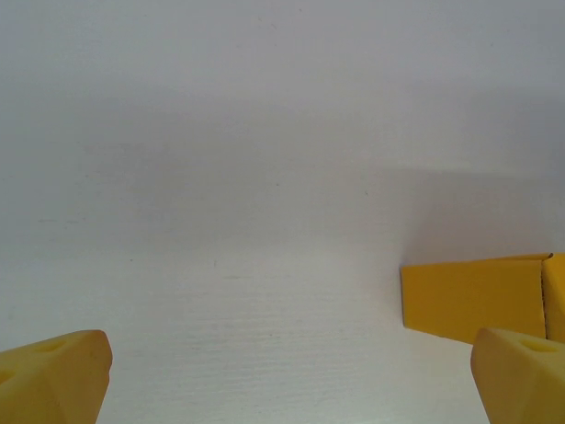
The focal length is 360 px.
Q1. Need the closer of pixel <553, 126> and pixel <324, 280> to the camera.
A1. pixel <324, 280>

Q2. Need the closer of pixel <403, 352> and pixel <534, 139> to the camera.
A2. pixel <403, 352>

Q3. Need the closer of pixel <24, 105> and pixel <237, 65> to the camera.
A3. pixel <24, 105>

